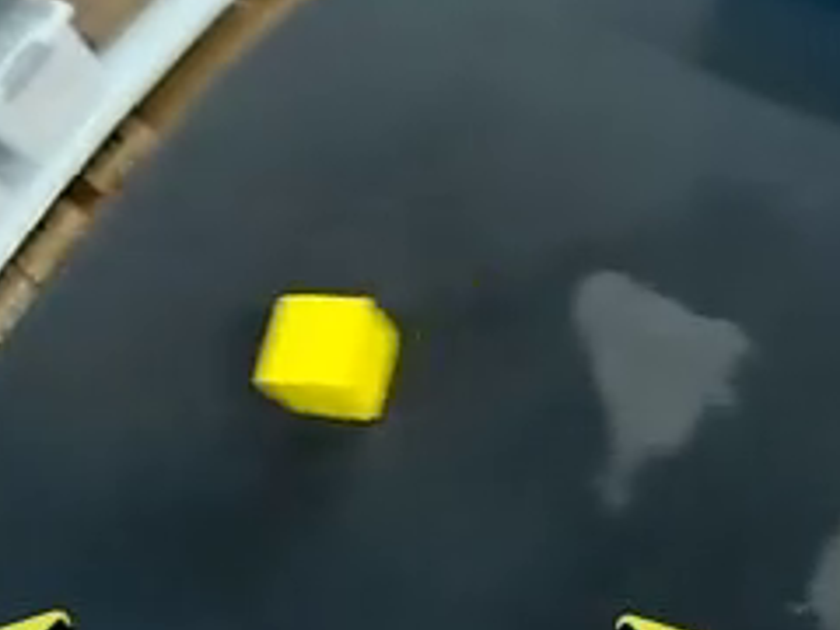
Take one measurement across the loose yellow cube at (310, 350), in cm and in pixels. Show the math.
Actual size ≈ 4.5 cm
Endpoints: (262, 341), (396, 368)
Size in the image = √((396 - 262)² + (368 - 341)²) = 137 px
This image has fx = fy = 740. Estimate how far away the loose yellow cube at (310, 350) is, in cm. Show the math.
Depth = focal length · actual size / size in the image = 740 · 4.5 / 137 = 24.3 cm
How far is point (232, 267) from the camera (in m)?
0.296
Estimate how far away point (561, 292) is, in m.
0.236
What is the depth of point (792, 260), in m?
0.207
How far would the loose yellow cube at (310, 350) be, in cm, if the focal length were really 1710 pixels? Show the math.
Depth = focal length · actual size / size in the image = 1710 · 4.5 / 137 = 56.2 cm
